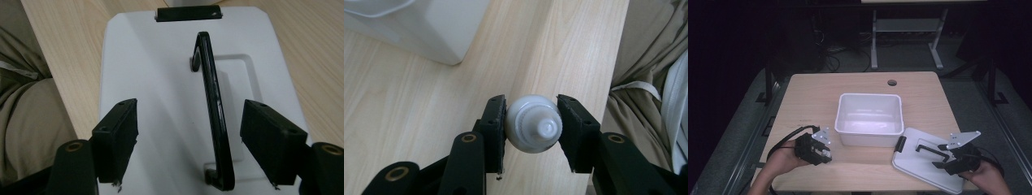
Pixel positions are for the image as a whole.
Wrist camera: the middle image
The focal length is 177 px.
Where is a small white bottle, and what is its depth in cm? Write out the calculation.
Pixel: (532, 131)
Endpoints: (533, 95), (533, 153)
Span in the image = 153 - 95 = 58 px
Actual span ≈ 2.9 cm
Distance from the camera = focal length · actual span / span in the image = 177 · 2.9 / 58 = 8.8 cm
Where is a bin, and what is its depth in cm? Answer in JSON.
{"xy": [425, 27], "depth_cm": 11.0}
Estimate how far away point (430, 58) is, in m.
0.180
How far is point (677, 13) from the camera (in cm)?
30.2
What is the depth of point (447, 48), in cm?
14.8
